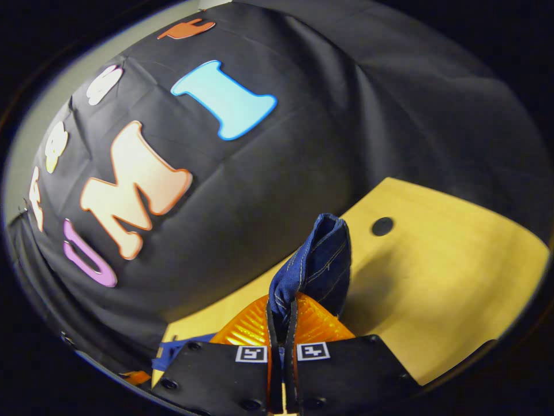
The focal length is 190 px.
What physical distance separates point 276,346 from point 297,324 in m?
0.024

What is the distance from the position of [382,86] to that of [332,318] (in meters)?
0.711

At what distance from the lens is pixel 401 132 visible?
19.18 inches

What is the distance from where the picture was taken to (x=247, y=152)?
17.10 inches

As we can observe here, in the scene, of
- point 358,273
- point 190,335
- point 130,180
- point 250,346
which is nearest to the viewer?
point 250,346

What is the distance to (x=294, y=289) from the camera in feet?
0.410

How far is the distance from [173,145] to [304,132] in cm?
34.3

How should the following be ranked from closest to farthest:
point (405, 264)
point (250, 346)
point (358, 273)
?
point (250, 346), point (405, 264), point (358, 273)

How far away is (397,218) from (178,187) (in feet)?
1.758

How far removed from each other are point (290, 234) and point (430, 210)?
0.367 meters

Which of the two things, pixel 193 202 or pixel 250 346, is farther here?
pixel 193 202

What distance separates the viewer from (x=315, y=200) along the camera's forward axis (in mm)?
497

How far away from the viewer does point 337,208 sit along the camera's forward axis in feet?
1.699

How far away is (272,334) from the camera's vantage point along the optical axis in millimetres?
77

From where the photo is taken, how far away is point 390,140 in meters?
0.495

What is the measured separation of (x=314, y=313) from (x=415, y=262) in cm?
26.3

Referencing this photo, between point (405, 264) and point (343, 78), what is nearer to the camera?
point (405, 264)

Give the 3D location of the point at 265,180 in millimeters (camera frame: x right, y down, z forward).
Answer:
(-28, -77, 458)

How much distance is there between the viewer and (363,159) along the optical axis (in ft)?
1.641

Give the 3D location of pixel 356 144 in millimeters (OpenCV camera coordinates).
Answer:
(234, -213, 485)

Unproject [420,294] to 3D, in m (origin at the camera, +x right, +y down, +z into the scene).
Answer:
(0.219, 0.148, 0.188)

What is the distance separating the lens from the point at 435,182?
57.0 cm

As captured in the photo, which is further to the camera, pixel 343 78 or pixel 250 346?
pixel 343 78
